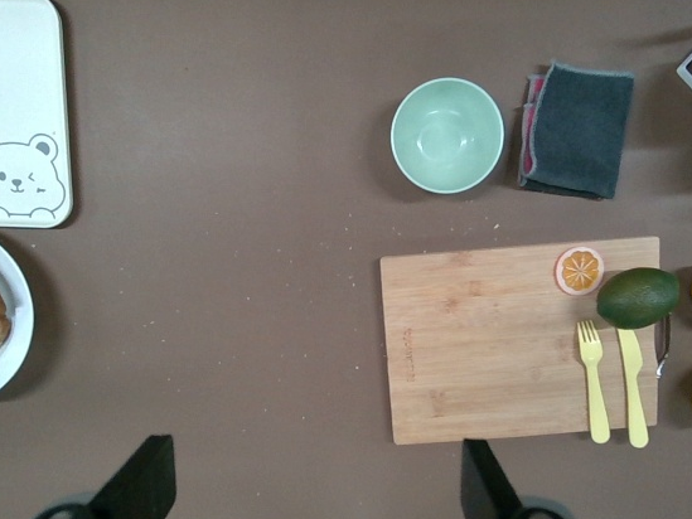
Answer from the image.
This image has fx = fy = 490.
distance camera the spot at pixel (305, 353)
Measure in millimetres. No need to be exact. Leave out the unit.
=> 609
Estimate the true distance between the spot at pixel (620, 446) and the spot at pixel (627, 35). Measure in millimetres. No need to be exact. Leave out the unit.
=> 498
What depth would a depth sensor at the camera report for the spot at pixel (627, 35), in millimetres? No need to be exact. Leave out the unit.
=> 548
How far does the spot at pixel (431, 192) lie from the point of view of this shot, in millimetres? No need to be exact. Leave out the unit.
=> 578
